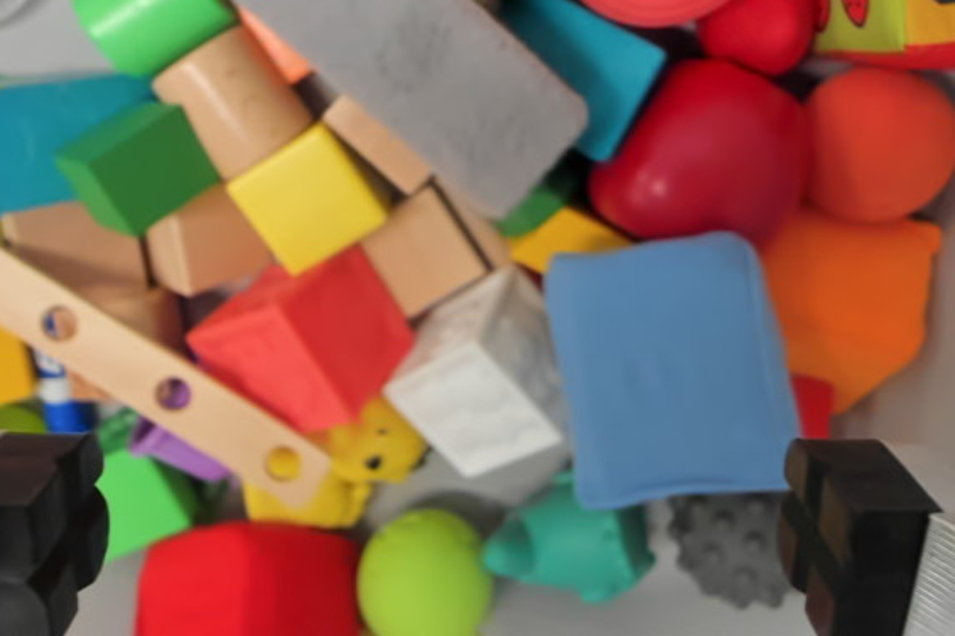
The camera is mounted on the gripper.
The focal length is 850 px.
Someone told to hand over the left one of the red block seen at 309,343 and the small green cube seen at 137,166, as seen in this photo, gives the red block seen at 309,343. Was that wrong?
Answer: yes
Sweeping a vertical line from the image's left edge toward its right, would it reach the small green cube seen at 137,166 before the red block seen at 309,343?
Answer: yes
